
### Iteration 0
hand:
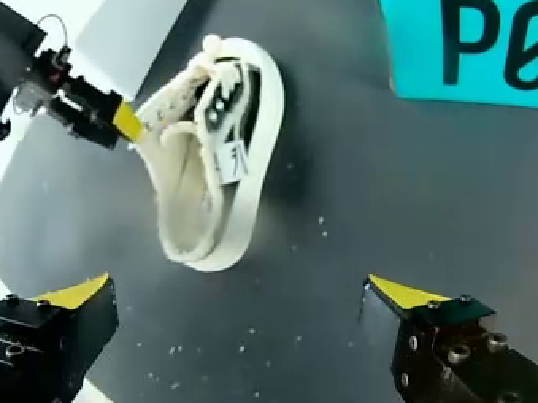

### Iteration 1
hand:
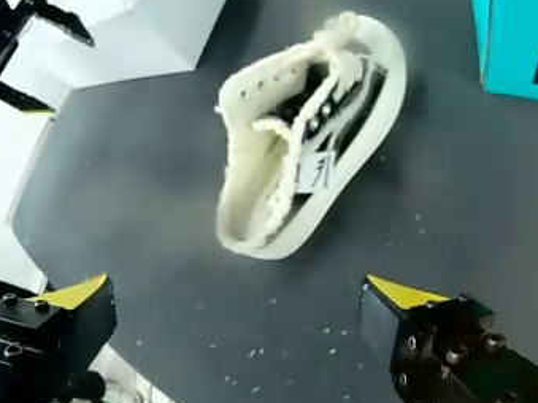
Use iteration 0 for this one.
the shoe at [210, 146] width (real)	121 mm
